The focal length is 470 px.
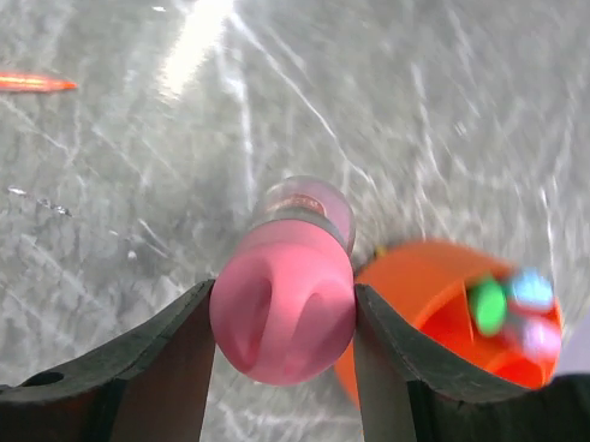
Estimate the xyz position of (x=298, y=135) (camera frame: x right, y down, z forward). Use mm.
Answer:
(2, -56, 314)

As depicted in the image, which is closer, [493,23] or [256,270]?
[256,270]

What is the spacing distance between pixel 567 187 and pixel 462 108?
0.152m

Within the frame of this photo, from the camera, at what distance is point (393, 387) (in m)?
0.079

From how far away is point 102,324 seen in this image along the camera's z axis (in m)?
0.295

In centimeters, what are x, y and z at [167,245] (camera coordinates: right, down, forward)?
(-8.0, 1.6, 29.9)

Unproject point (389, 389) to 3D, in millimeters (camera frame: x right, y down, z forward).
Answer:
(17, 30, 82)

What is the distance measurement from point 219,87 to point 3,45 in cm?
11.2

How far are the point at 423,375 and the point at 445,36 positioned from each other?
316mm

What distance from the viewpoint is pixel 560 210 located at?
43.4 centimetres

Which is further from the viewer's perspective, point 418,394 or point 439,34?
point 439,34

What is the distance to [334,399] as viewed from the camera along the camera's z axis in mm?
387

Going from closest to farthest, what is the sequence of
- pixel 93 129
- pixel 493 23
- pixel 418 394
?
pixel 418 394 → pixel 93 129 → pixel 493 23

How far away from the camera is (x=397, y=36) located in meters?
0.323

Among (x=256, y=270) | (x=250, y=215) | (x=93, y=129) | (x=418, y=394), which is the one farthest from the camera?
(x=250, y=215)

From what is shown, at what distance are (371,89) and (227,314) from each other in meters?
0.240

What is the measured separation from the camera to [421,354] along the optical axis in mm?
87

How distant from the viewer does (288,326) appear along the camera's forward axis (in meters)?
0.119

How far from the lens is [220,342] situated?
12.9cm

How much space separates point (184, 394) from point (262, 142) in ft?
0.720

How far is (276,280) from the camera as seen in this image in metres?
0.121

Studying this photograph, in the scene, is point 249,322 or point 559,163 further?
point 559,163

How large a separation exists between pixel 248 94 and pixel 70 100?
100mm
